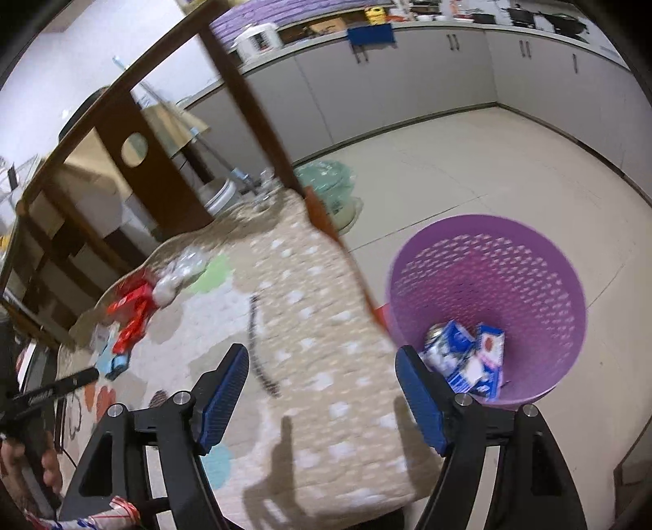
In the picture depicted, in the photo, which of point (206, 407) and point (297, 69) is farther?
point (297, 69)

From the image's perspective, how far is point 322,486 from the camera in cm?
12.4

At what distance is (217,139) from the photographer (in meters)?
1.261

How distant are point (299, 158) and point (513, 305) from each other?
5.017ft

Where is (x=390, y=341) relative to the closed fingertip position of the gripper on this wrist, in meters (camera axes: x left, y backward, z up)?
(-0.050, -0.047, -0.008)

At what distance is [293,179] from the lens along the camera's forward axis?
0.358m

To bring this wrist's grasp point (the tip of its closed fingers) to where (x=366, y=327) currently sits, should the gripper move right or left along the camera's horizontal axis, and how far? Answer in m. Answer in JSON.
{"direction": "right", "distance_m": 0.034}

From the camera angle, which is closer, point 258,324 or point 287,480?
point 287,480

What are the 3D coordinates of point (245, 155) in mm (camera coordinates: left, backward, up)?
(472, -1391, 788)

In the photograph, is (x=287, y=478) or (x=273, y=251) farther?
(x=273, y=251)

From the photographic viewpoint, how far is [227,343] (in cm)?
24.4

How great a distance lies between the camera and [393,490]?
0.110m

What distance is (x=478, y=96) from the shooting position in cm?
126.8

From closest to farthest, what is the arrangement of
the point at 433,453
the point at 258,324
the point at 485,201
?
the point at 433,453 → the point at 258,324 → the point at 485,201

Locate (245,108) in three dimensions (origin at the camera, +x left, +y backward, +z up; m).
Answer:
(0.099, -0.264, 0.228)

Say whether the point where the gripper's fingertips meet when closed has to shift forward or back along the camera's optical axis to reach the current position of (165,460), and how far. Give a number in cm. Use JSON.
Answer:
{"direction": "back", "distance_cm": 8.5}

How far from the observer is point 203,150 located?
3.326 ft

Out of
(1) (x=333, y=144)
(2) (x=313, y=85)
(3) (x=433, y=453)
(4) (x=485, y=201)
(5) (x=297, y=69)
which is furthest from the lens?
(1) (x=333, y=144)

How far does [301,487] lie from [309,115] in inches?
64.29

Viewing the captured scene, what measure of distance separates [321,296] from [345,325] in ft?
0.136

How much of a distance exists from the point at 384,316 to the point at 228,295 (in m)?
0.186

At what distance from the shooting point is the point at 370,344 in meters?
0.180

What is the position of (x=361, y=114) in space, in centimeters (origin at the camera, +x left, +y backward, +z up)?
(-26.4, -133.8, 106.5)

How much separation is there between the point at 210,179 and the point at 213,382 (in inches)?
46.63

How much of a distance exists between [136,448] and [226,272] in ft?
0.939

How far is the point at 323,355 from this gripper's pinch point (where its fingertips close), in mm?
67

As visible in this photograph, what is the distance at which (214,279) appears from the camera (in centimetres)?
32.6
